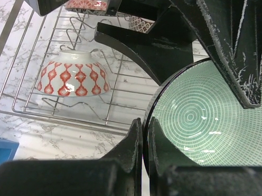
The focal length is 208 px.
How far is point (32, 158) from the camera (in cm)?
39.5
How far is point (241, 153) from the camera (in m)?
0.168
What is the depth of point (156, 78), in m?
0.192
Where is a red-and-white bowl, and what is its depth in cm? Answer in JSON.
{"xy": [72, 73], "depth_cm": 29.5}
